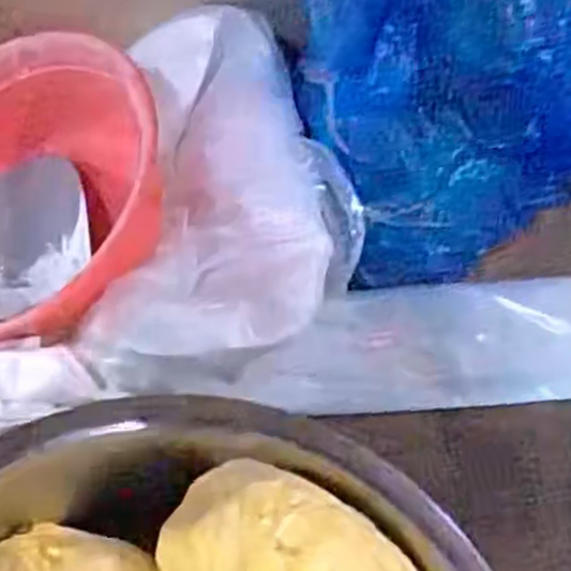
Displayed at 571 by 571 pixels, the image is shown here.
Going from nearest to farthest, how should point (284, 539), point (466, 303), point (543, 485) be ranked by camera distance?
point (284, 539) < point (543, 485) < point (466, 303)

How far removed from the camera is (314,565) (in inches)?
26.22

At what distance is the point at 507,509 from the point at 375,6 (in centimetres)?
51.8

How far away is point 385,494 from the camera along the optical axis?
718 mm

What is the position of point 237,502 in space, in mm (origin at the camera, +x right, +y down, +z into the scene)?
(-38, 171, 684)

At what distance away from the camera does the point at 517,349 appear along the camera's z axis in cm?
92.9

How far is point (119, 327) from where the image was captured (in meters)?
0.808

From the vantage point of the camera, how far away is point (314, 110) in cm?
90.4

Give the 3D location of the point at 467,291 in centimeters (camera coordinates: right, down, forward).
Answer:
(20.2, 0.7, 96.1)

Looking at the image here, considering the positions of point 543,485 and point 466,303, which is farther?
point 466,303

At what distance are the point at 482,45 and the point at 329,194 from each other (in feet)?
0.693

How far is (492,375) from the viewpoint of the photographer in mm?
920

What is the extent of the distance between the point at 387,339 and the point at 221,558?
347mm

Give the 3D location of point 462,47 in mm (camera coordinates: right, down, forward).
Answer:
(175, -236, 852)

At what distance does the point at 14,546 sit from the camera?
75.3 cm

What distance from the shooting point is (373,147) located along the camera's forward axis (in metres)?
0.896

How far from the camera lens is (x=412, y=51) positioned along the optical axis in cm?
86.4

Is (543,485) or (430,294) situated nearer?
(543,485)

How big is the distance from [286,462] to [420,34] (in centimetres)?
43.9

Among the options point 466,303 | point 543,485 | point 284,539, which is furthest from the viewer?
point 466,303

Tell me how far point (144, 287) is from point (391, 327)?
10.92 inches

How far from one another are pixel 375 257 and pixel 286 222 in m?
0.127

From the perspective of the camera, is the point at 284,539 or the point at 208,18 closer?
the point at 284,539
